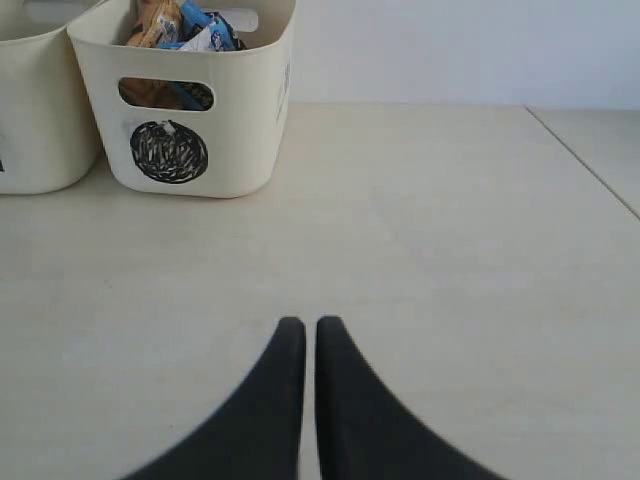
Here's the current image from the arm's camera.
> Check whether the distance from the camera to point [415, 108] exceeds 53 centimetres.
Yes
